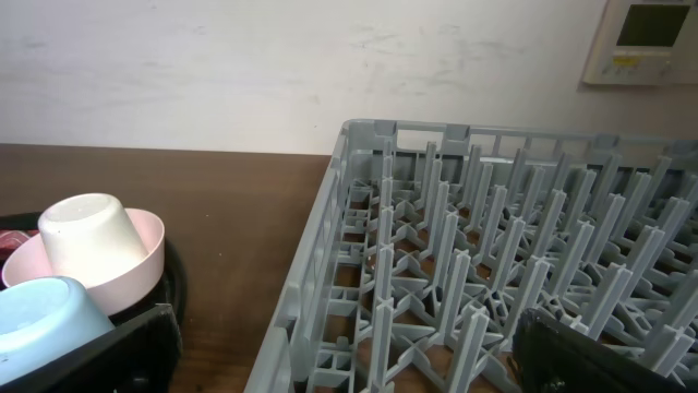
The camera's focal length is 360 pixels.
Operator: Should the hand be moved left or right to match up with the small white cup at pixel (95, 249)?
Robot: left
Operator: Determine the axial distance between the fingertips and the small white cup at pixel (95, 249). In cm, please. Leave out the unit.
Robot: 17.7
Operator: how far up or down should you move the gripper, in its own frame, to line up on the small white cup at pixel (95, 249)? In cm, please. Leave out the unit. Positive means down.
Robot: 9.3
